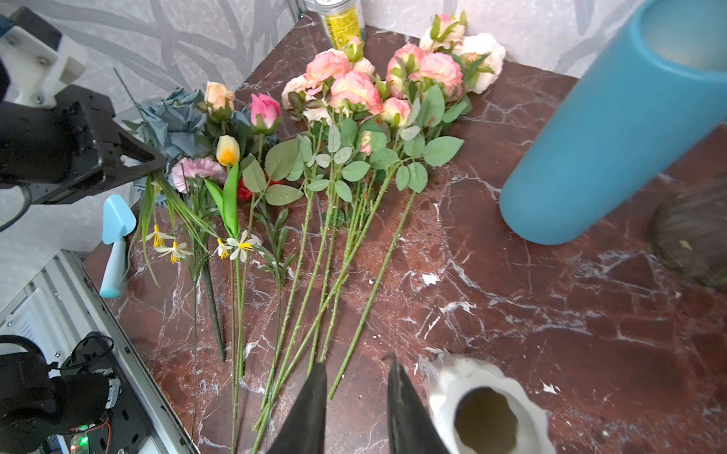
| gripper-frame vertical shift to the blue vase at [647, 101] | Up 8.3 centimetres |
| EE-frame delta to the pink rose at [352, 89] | Left 0.7 centimetres; up 9.2 centimetres; forward 34.7 centimetres |
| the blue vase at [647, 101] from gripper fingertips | 21.8 centimetres |
